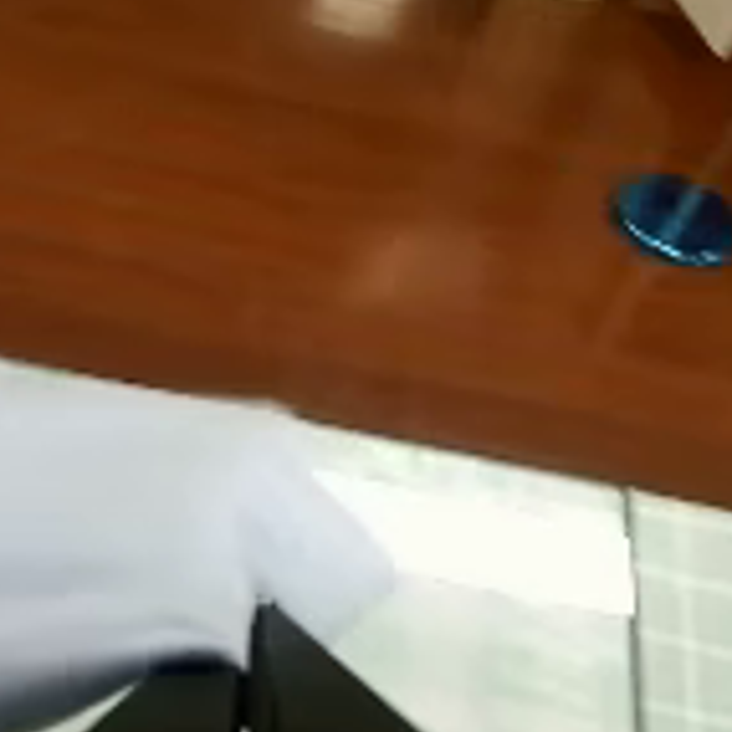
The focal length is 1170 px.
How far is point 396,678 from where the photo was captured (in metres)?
0.663

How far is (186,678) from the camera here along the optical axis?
159 mm

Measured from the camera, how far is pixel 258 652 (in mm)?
172

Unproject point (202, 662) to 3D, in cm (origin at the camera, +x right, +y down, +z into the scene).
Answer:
(-2.3, 4.2, 16.4)

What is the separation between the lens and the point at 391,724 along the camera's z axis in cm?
14.6

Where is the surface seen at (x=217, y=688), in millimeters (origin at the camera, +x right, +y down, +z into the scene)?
(-20, 44, 156)

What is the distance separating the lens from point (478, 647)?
688mm

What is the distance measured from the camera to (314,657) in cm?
17.0

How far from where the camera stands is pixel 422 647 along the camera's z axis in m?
0.679

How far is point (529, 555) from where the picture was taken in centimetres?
74.0

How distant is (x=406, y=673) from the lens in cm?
66.7

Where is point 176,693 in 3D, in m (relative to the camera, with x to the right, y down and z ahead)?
(-0.025, 0.043, 0.152)
